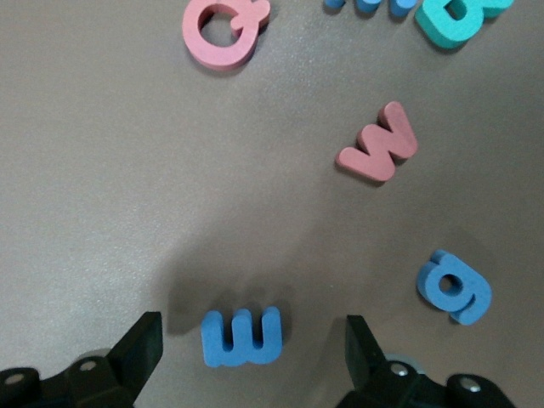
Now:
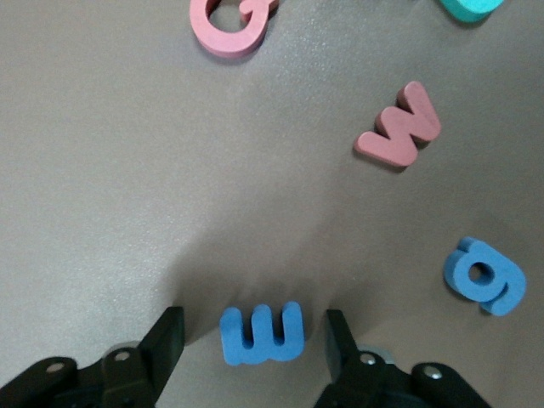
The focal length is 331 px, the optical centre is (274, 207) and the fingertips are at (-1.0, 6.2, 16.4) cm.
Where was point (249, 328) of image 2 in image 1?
[229, 332]
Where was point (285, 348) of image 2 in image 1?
[263, 351]
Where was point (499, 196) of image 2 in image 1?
[470, 212]
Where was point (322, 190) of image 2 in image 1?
[304, 201]
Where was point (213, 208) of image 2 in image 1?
[199, 214]
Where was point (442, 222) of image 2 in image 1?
[416, 235]
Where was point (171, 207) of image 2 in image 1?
[157, 212]
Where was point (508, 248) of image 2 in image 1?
[476, 262]
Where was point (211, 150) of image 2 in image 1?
[198, 158]
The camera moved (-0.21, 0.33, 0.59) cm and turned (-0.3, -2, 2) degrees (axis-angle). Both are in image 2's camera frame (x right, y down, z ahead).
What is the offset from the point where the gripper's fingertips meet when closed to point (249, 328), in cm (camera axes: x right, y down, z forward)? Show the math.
Match in image 1: (229, 332)
Lens distortion: small
Without the rotation = (229, 332) rotated by (0.3, 2, -2) degrees = (245, 331)
Disparity in x = 245 - 249 = -4 px, too small to triangulate
Depth by eye: about 15.1 cm
Right of the camera = (x - centre x) * depth / focal length = (249 - 274) * 15.1 / 331 = -1.1 cm
Down from the camera = (y - centre y) * depth / focal length = (328 - 207) * 15.1 / 331 = 5.5 cm
Offset = (right, down, depth) - fingertips = (-1.1, 5.5, 15.1) - (-1.0, 6.2, 16.4) = (-0.1, -0.7, -1.3) cm
Between the fingers? yes
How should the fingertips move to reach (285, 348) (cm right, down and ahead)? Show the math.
Match in image 1: (263, 351)
Lens distortion: small
Without the rotation = (263, 351) rotated by (0.3, 2, -2) degrees = (280, 349)
Disparity in x = 280 - 285 = -5 px, too small to triangulate
Depth by eye: about 14.5 cm
Right of the camera = (x - centre x) * depth / focal length = (285 - 274) * 14.5 / 331 = 0.5 cm
Down from the camera = (y - centre y) * depth / focal length = (348 - 207) * 14.5 / 331 = 6.2 cm
Offset = (right, down, depth) - fingertips = (0.5, 6.2, 14.5) - (-1.0, 6.2, 16.4) = (1.5, 0.0, -1.9) cm
Between the fingers? yes
